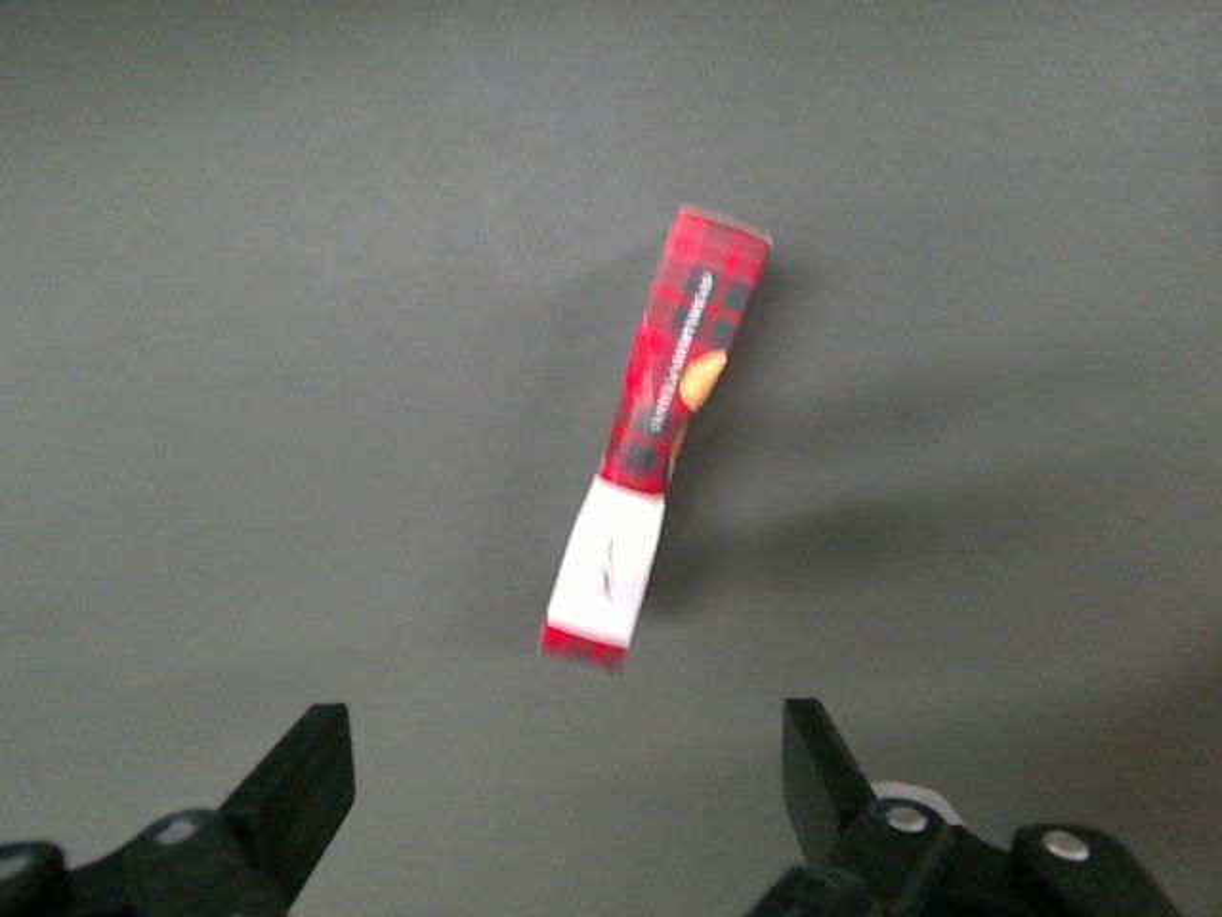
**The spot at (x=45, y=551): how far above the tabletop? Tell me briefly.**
It's 0.0 centimetres up.

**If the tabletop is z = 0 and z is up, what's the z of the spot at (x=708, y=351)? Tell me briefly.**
Its height is 9.7 centimetres.

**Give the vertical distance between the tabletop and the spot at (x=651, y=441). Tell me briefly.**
Its height is 9.3 centimetres.

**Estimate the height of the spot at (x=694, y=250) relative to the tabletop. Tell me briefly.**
It's 10.0 centimetres up.

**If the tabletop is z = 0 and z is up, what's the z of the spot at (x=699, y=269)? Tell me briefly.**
Its height is 10.0 centimetres.

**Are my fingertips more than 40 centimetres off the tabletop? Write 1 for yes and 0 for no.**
0

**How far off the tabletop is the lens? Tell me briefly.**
The camera is at 41.6 centimetres.

